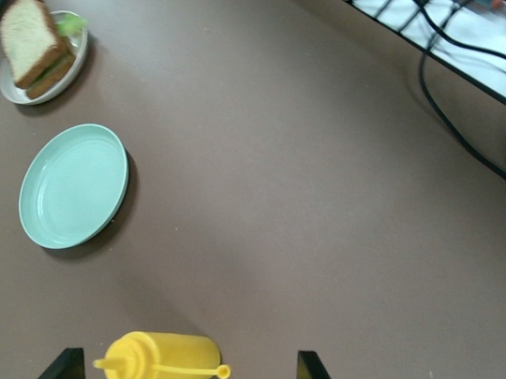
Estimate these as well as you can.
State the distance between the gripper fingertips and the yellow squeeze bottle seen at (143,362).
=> 12.6 centimeters
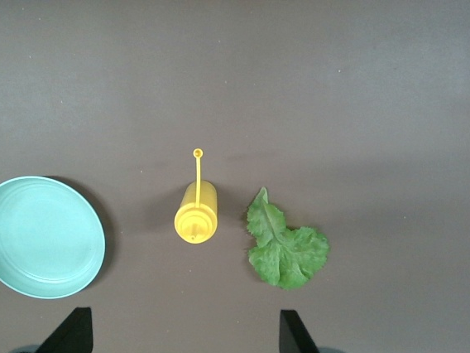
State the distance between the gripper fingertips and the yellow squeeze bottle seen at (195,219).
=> 18.1 centimeters
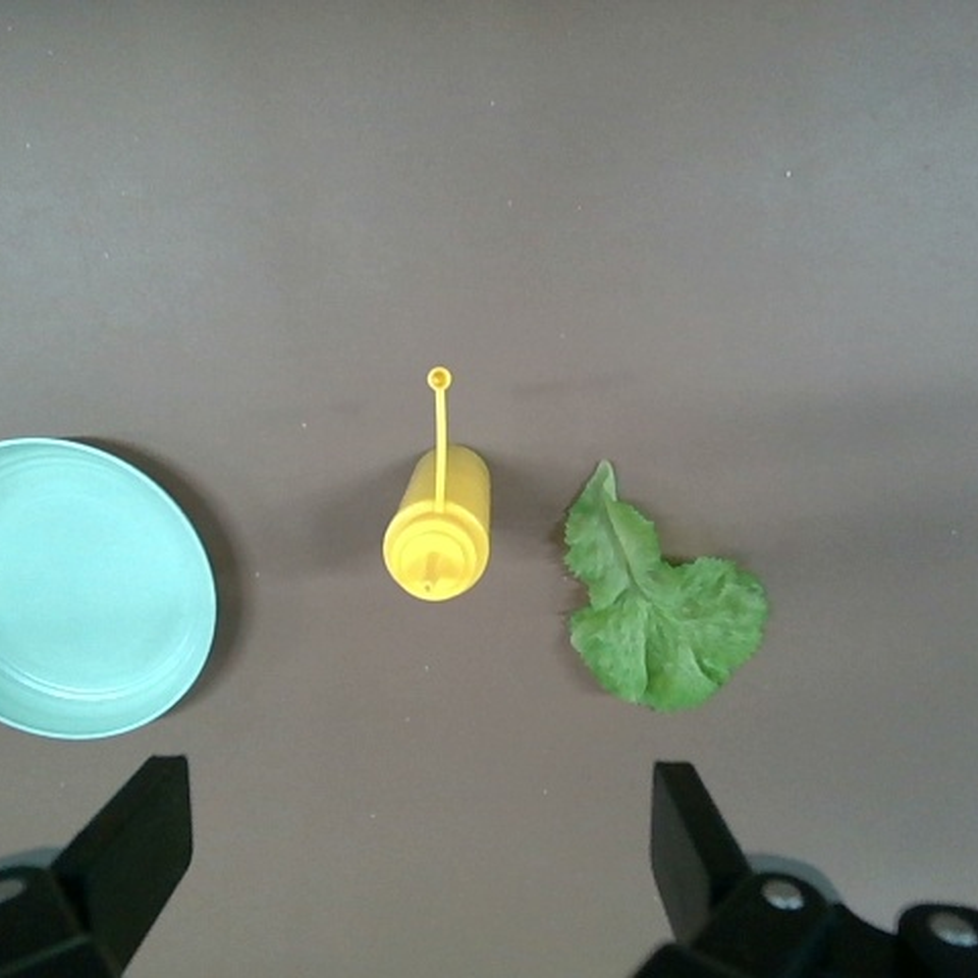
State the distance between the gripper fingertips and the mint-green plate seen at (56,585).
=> 42.8 centimeters
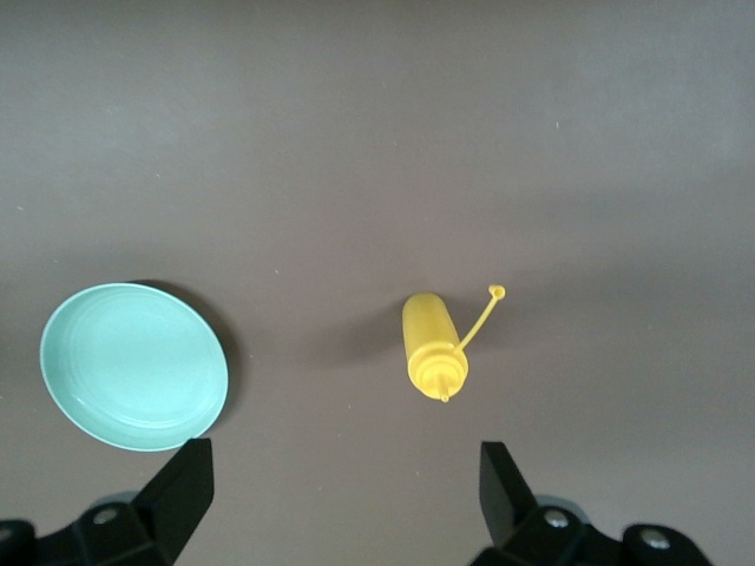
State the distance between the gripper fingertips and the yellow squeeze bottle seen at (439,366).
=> 19.2 centimeters
